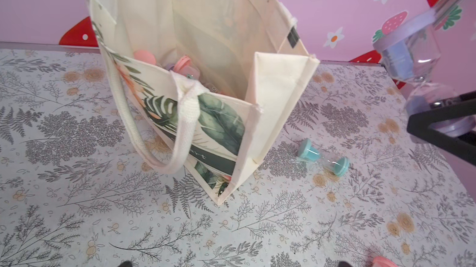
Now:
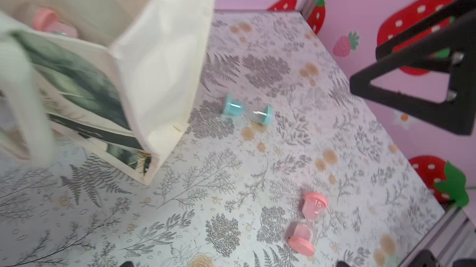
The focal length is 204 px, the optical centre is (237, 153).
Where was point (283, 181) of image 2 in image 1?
[350, 237]
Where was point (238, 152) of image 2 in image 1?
[308, 197]
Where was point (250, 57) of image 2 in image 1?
[329, 106]
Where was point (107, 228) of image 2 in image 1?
[192, 238]
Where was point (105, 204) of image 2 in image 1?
[192, 217]
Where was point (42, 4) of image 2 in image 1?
[181, 54]
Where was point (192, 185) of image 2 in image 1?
[263, 218]
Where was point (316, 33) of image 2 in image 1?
[400, 89]
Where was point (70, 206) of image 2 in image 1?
[169, 211]
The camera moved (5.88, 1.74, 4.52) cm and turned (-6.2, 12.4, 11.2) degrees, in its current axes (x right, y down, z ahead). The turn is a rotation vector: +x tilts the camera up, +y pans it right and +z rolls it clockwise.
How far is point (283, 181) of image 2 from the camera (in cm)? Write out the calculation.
Match in image 1: (350, 237)
Lens distortion: small, but non-square pixels can throw off triangulation
Estimated depth ≈ 39.6 cm
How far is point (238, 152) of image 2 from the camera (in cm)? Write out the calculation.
Match in image 1: (308, 197)
Lens distortion: small
Corrected for the turn = (308, 197) rotated by (6.2, -12.4, -11.2) degrees = (265, 163)
Parallax in x = 265 - 238 = 27 px
Pixels from centre = 265 - 237 = 28 px
Depth = (focal length × move right - pixels from centre × move ahead) / parallax = (204 × 5.88 - 28 × 4.52) / 27 = (1199.52 - 126.56) / 27 = 1072.96 / 27 = 39.7 cm
